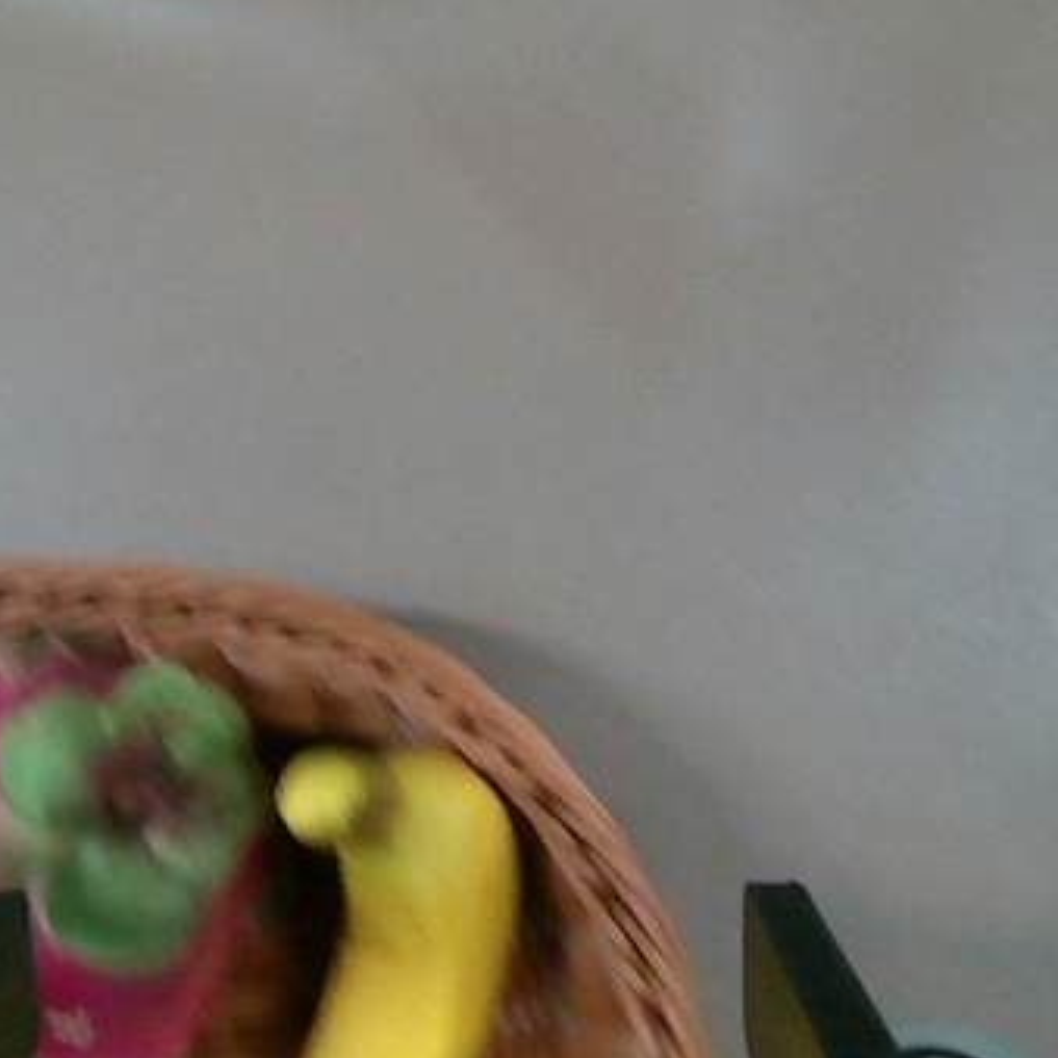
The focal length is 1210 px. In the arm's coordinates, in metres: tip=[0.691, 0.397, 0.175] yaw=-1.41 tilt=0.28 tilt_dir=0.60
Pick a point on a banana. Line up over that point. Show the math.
Banana: pixel (416, 828)
Spot straight below the gripper: (474, 809)
Gap right in the picture ~ -0.013 m
Gap up in the picture ~ -0.004 m
Picture right, in the arm's axes = (cos(yaw), sin(yaw)) = (cos(-1.41), sin(-1.41)) = (0.160, -0.987)
Picture up, in the arm's axes = (-sin(yaw), cos(yaw)) = (0.987, 0.160)
Move = gap right * picture right + gap up * picture up = -0.013 * (0.160, -0.987) + (-0.004) * (0.987, 0.160) = (-0.006, 0.012) m
New position = tip + move = (0.691, 0.397) + (-0.006, 0.012) = (0.685, 0.409) m
Length of the move = sqrt((-0.006)**2 + 0.012**2) = 0.013 m
Already lined up (within 0.02 m)? 0.013 < 0.02, so yes
